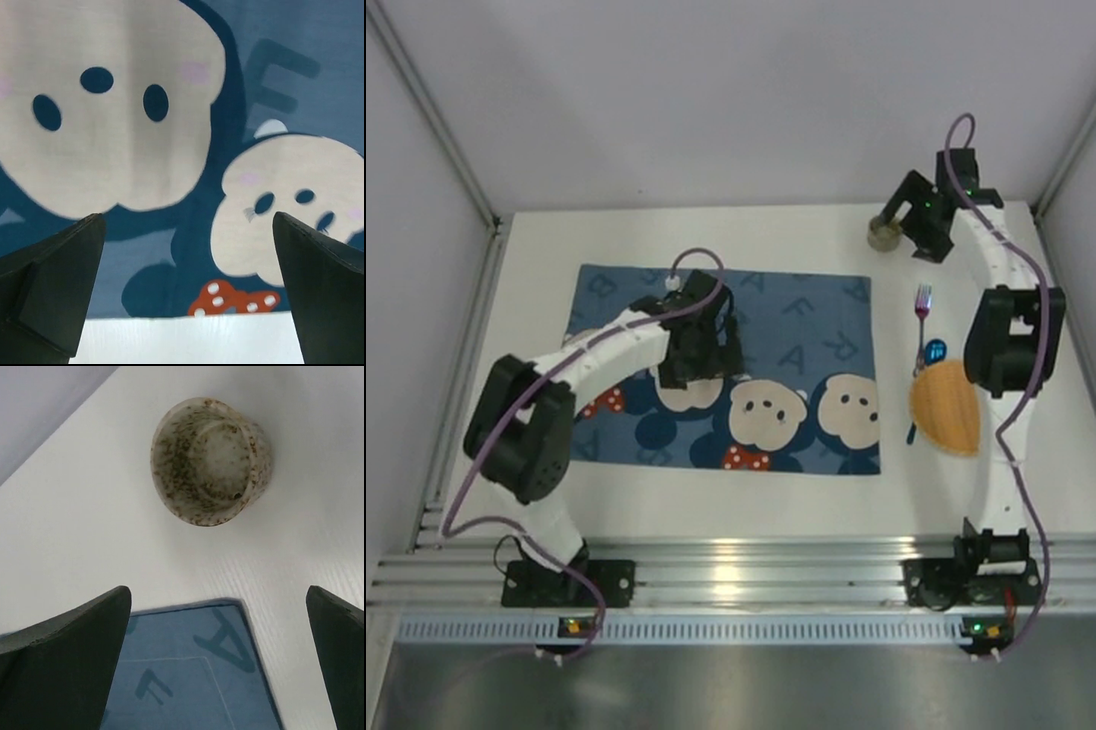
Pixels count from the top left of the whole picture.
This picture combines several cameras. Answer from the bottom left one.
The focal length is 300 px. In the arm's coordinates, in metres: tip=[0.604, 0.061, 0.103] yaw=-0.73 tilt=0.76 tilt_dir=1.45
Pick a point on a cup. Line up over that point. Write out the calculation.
Cup: at (210, 460)
Spot straight below the gripper: (267, 556)
Error right in the picture ≈ -0.040 m
Error up in the picture ≈ 0.064 m
Picture right, in the arm's axes = (cos(yaw), sin(yaw)) = (cos(-0.73), sin(-0.73)) = (0.745, -0.667)
Picture up, in the arm's axes = (-sin(yaw), cos(yaw)) = (0.667, 0.745)
Move = error right * picture right + error up * picture up = -0.040 * (0.745, -0.667) + 0.064 * (0.667, 0.745) = (0.013, 0.074) m
New position = tip + move = (0.604, 0.061) + (0.013, 0.074) = (0.617, 0.135) m
Length of the move = sqrt(0.013^2 + 0.074^2) = 0.075 m
Lined up before moving (within 0.02 m)? 0.075 >= 0.02, so no
